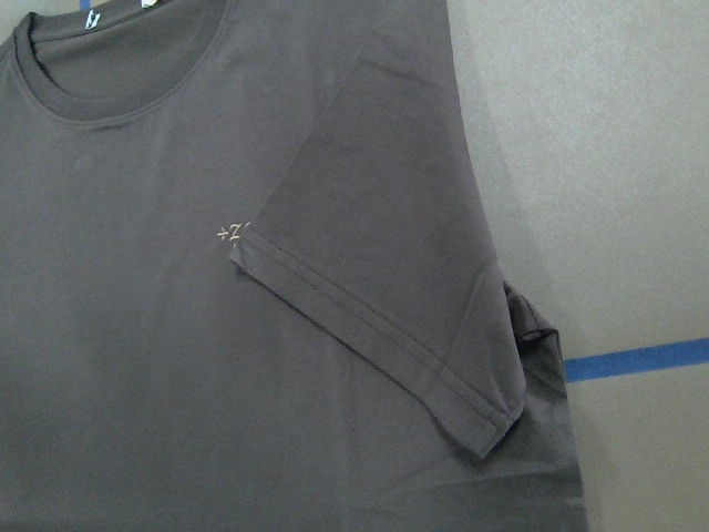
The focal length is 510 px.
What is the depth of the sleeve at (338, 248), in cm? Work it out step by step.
Real size ≈ 13.7 cm
Edge pixels: (243, 268), (484, 218)
Apparent size = √((484 − 243)² + (268 − 218)²) = 246 px
Depth = focal length × real size ÷ apparent size = 510 × 13.7 ÷ 246 = 28.4 cm
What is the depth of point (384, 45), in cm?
29.3
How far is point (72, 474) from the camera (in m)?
0.307
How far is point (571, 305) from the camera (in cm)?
23.7
